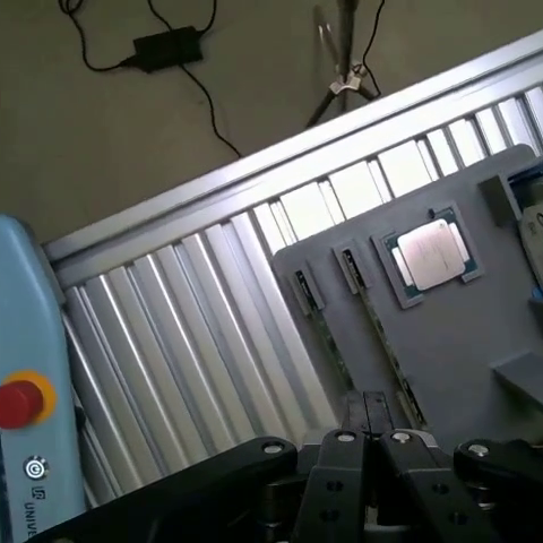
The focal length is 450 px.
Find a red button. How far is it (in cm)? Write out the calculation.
Pixel: (14, 402)
Opposite edges: (15, 381), (15, 428)
Size in the image = 428 - 381 = 47 px
Actual size ≈ 2.9 cm
Depth = focal length × actual size / size in the image = 450 × 2.9 / 47 = 27.8 cm
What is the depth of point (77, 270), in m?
0.335
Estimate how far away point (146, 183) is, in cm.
114.2
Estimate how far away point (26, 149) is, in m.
1.147
